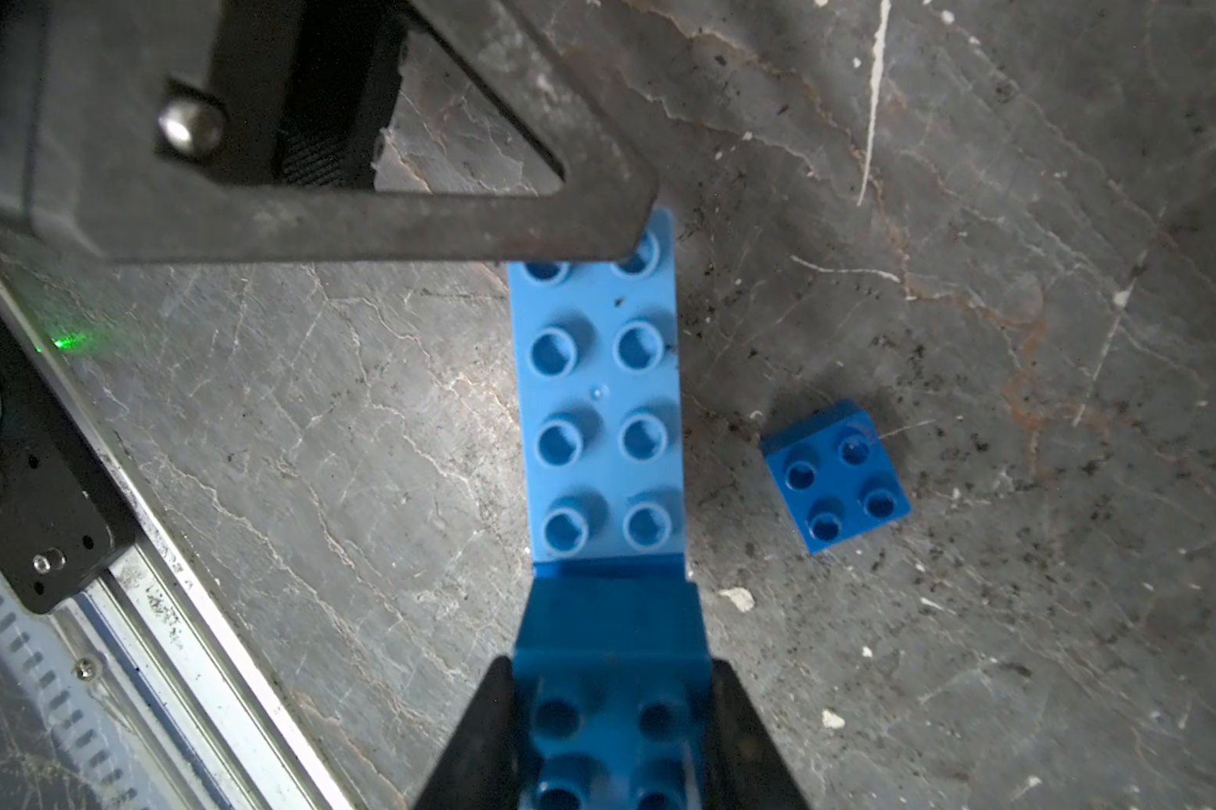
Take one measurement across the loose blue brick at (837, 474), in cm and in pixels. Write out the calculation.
Actual span: about 3.2 cm
Opposite edges: (784, 500), (886, 452)
Span in pixels = sqrt((886 - 784)^2 + (500 - 452)^2) = 113 px
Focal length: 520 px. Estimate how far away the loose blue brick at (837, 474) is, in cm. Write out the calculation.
Distance = focal length * actual span / span in pixels = 520 * 3.2 / 113 = 14.7 cm
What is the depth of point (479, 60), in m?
0.07
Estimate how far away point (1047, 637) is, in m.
0.17
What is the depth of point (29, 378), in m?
0.23
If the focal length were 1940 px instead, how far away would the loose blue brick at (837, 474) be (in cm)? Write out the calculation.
Distance = focal length * actual span / span in pixels = 1940 * 3.2 / 113 = 54.9 cm
